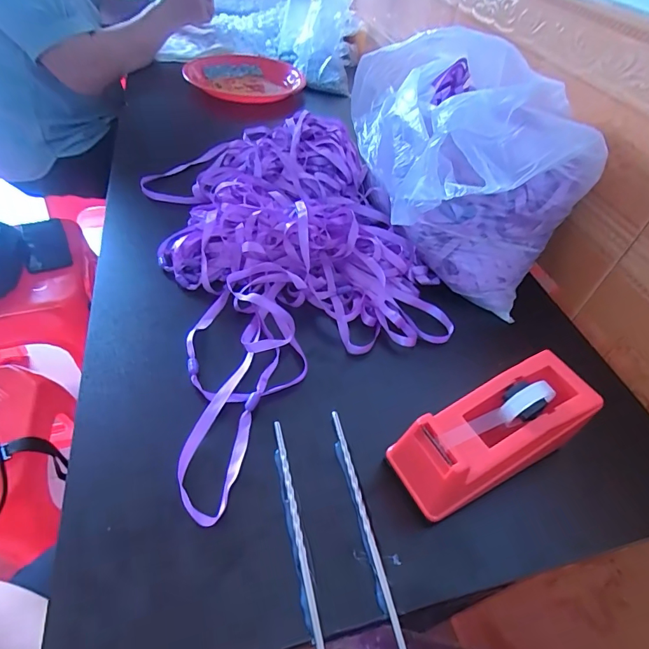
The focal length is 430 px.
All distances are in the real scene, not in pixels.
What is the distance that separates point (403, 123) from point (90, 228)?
1590 mm

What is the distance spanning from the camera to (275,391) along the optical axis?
0.374 meters

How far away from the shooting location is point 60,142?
978mm

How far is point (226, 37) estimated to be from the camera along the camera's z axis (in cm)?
110.6

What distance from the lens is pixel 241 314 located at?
1.416 ft

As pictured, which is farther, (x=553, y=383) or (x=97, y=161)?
(x=97, y=161)

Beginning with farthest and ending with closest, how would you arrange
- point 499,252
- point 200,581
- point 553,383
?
1. point 499,252
2. point 553,383
3. point 200,581

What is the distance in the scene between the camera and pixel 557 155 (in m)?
0.385

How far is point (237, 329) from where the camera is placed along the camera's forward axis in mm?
416

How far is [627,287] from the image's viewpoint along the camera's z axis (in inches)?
17.54

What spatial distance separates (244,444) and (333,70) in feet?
3.172

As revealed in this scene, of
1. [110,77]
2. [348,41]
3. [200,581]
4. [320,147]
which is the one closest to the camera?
[200,581]

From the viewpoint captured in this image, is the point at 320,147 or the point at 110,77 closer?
the point at 320,147

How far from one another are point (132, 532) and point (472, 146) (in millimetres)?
406

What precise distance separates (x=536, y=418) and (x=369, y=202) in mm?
340

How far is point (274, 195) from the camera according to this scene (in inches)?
20.67

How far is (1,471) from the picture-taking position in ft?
1.890

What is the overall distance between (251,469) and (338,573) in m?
0.095

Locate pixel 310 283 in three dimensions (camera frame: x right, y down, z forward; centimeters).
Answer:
(-1.4, -4.2, 44.1)

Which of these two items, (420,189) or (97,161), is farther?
(97,161)

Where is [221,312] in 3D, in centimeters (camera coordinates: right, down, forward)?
(-10.4, -1.3, 43.1)

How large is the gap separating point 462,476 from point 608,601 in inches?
16.10

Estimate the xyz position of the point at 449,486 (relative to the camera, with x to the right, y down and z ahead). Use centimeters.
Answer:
(8.3, 10.8, 28.5)
